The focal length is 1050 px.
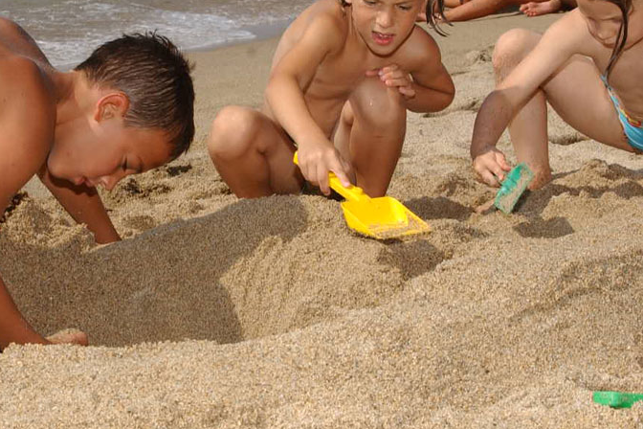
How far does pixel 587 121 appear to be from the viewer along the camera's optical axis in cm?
377

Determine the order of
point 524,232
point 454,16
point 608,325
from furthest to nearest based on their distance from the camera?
point 454,16 > point 524,232 > point 608,325

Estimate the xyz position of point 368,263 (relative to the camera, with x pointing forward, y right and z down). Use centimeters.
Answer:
(271, 12, 12)

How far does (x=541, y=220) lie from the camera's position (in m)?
3.20

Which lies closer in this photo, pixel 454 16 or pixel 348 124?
pixel 348 124

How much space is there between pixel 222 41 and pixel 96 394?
4942 millimetres

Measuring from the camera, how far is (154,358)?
209 cm

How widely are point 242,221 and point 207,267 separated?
0.19 m

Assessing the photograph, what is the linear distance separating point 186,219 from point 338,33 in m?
0.75

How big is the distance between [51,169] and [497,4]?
521 centimetres

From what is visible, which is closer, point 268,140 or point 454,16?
point 268,140

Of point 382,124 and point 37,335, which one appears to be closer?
point 37,335

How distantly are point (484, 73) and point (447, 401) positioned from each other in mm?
3822

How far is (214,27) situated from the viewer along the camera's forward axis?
23.4 feet

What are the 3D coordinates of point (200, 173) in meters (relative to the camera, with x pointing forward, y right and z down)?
(3.95, -0.46, -0.15)

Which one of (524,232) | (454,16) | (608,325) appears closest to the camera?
(608,325)

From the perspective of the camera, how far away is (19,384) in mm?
1973

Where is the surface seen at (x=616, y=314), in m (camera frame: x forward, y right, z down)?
(2.40, 0.64, 0.22)

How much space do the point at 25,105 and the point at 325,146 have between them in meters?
0.92

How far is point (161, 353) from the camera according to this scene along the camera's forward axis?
2172mm

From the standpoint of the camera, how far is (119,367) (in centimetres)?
205

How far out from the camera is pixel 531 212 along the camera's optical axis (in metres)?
3.38

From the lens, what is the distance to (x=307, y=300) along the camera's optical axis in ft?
8.62
